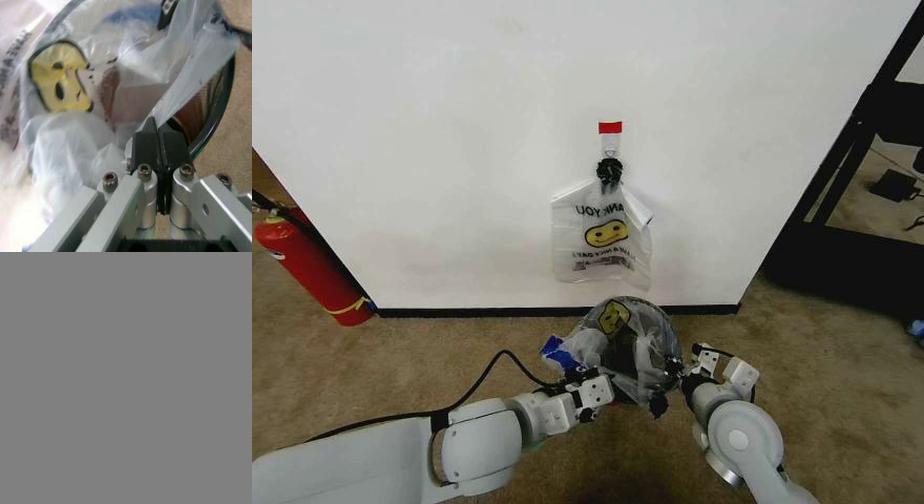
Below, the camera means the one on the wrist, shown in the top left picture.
### Is the surface at <189, 168> farther from the camera than the surface at <10, 198>, or is it the other way around?
surface at <10, 198>

### Is it the surface at <39, 28> or the surface at <248, 25> that's closer to the camera?
surface at <39, 28>

### Any idea how far the surface at <248, 25> is from the surface at <241, 162> (cm)?
31.3

### Need depth of the surface at <236, 119> from the camera. In cm, please.
40.5

### How far into the scene is the surface at <1, 136>, counting from the camera (cm)?
37.2

### depth from camera for the surface at <241, 162>
In cm, please.
36.8

